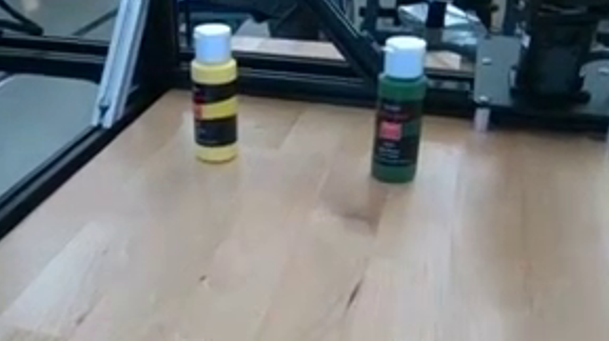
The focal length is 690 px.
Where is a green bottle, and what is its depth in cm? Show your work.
Pixel: (403, 83)
Opposite edges: (394, 182), (407, 36)
Span in the image = sqrt((407 - 394)**2 + (182 - 36)**2) = 147 px
True span ~ 10.3 cm
Depth = focal length * true span / span in the image = 690 * 10.3 / 147 = 48.3 cm
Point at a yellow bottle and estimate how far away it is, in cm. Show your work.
Pixel: (211, 66)
Opposite edges: (214, 24), (214, 161)
Span in the image = 161 - 24 = 137 px
True span ~ 10.1 cm
Depth = focal length * true span / span in the image = 690 * 10.1 / 137 = 50.9 cm
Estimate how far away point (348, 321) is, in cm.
37.3
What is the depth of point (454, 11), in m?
3.268
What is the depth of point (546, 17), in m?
0.550
